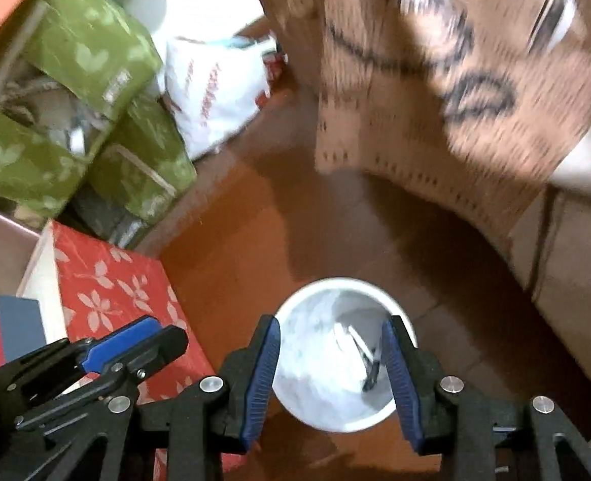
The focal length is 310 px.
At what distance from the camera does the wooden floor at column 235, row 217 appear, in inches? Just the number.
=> 27.7
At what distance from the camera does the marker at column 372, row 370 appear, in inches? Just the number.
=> 18.8
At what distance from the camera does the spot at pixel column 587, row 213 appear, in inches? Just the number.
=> 4.0
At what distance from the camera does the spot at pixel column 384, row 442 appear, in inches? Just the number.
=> 17.2
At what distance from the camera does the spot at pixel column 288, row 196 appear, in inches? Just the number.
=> 26.0
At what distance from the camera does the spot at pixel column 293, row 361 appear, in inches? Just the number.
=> 16.8
